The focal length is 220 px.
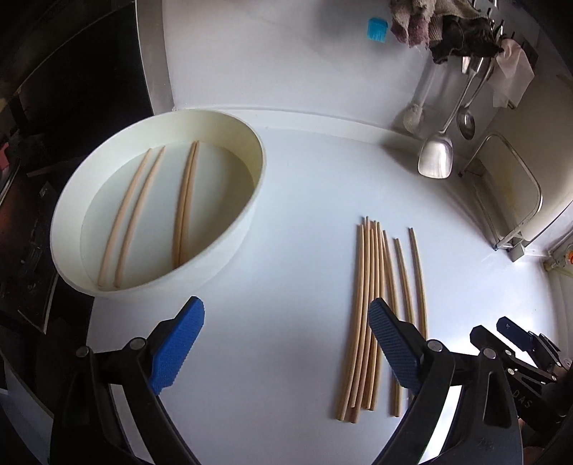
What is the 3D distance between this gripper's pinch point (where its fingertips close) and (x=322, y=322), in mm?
106

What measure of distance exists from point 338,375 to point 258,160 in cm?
24.7

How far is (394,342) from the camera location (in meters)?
0.080

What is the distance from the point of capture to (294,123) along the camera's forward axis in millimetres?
382

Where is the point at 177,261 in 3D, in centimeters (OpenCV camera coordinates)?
(-11.1, 2.3, 20.5)

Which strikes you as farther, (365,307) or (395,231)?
(395,231)

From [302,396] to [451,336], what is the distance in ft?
0.688

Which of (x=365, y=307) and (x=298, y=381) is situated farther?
(x=365, y=307)

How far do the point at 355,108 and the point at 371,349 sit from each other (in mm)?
402

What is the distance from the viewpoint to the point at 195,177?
10.65 inches

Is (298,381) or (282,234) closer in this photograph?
(298,381)

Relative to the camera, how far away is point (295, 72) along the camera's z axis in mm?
303

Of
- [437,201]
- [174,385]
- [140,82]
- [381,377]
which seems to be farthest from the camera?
[437,201]

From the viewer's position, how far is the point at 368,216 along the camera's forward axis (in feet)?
0.972

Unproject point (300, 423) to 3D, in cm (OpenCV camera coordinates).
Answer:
(1.4, 17.9, 15.7)

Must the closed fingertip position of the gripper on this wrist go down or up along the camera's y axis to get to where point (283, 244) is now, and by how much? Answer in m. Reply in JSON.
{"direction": "up", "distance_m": 0.028}

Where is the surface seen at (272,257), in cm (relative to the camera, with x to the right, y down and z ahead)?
(-1.5, 2.1, 25.0)

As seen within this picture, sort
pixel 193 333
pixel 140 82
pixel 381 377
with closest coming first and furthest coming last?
pixel 193 333
pixel 381 377
pixel 140 82

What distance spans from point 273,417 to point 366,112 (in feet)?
1.623

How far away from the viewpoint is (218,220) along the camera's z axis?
23.9cm

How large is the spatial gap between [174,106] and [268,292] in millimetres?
405

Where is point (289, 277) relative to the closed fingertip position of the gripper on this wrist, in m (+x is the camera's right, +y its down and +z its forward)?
(0.004, 0.008, 0.108)

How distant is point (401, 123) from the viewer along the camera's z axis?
367mm

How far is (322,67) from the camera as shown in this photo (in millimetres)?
291

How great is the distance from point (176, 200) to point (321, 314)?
0.217 metres

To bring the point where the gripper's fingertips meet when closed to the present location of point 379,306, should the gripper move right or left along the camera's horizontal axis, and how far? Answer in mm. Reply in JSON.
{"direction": "right", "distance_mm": 47}

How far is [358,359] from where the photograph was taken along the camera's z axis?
193mm
